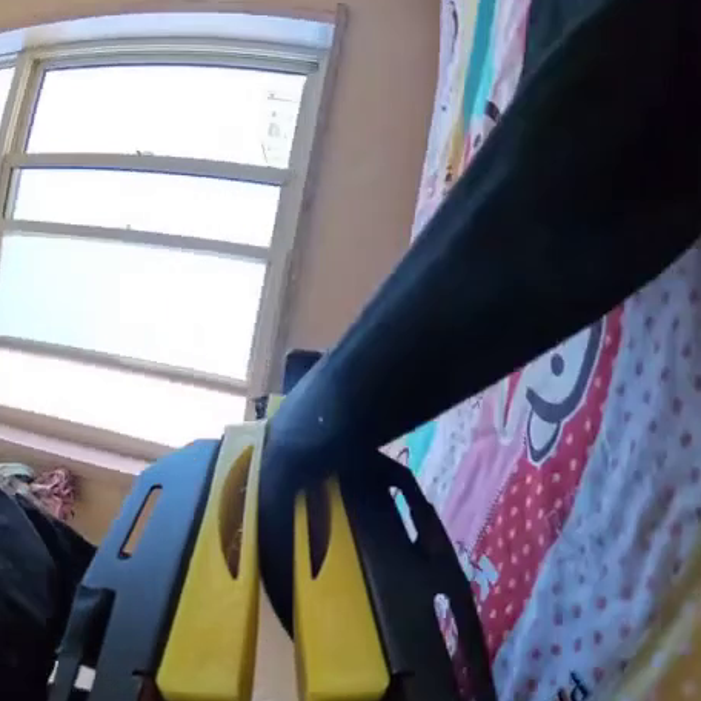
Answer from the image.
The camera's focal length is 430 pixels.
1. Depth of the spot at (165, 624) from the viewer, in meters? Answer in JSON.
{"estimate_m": 0.056}
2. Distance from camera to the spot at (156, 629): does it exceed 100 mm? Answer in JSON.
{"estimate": false}
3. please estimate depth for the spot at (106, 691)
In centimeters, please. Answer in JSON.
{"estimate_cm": 4.2}
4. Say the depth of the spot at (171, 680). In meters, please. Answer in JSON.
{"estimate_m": 0.047}
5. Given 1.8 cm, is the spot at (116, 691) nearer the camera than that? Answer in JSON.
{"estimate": false}
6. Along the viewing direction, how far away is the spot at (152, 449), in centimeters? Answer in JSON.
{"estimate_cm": 155.7}
